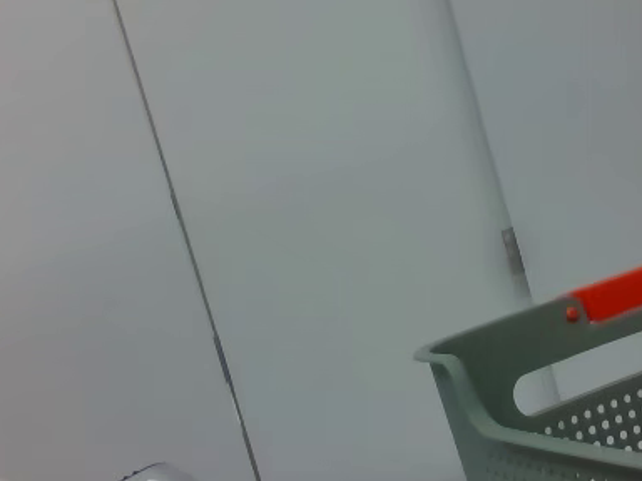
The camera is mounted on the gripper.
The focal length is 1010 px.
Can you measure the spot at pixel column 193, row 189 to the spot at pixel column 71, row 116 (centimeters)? 12.8cm.
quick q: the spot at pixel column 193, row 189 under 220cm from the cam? Yes.
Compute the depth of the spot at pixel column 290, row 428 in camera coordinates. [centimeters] 97.5cm.
